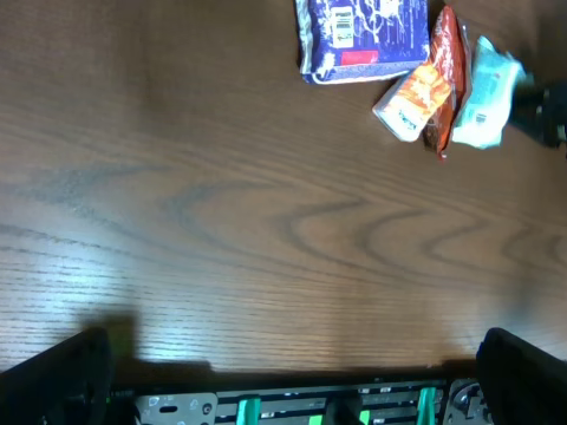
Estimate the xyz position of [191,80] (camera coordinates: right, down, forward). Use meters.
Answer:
(-0.082, -0.118, 0.346)

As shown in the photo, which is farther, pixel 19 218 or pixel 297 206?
pixel 297 206

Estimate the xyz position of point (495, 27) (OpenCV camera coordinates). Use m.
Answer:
(0.271, -0.237, 0.480)

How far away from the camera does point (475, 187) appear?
1.632 ft

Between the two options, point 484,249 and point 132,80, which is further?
point 484,249

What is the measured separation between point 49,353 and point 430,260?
0.469 m

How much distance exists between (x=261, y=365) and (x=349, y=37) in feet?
1.106

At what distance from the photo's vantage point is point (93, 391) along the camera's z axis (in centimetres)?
8.9

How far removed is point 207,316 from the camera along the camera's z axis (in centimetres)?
37.9

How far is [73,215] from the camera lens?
0.324 meters

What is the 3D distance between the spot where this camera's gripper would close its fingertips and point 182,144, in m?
0.288

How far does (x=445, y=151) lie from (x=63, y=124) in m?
0.412

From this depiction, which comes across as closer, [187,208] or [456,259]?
[187,208]

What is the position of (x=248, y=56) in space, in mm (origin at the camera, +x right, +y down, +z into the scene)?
(-33, -148, 363)

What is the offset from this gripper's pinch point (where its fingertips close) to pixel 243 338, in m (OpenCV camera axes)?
(-0.042, 0.096, 0.302)

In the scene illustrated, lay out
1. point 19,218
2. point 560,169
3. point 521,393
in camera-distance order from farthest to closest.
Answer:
point 560,169 > point 19,218 > point 521,393

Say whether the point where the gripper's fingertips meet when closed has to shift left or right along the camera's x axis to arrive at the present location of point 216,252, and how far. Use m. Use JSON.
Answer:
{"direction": "left", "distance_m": 0.066}

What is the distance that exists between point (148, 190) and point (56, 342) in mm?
152

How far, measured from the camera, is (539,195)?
55.0 centimetres

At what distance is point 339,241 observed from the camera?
0.427 meters

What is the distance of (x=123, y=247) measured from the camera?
34.2 cm

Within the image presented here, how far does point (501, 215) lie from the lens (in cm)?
52.4

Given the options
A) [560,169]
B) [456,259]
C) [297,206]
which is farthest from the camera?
[560,169]

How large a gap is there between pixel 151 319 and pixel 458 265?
1.263 feet

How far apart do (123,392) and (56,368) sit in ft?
1.009

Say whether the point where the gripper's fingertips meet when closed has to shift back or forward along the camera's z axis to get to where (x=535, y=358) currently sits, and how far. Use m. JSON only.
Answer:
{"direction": "back", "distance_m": 0.021}

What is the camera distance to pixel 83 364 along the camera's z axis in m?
0.084
